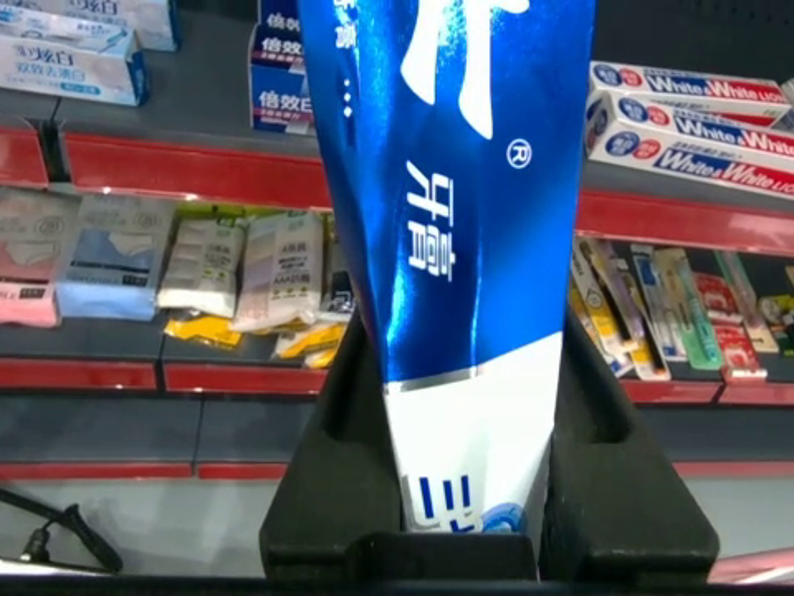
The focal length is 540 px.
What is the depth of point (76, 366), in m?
0.711
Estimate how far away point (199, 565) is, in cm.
105.8
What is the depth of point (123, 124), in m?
0.373
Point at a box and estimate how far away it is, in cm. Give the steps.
Position in the image: (654, 138)
Edges: (705, 180), (717, 119)
Size in the image = √((717 - 705)² + (180 - 119)²) = 62 px
True size ≈ 5.1 cm
Depth = focal length × true size / size in the image = 540 × 5.1 / 62 = 44.4 cm
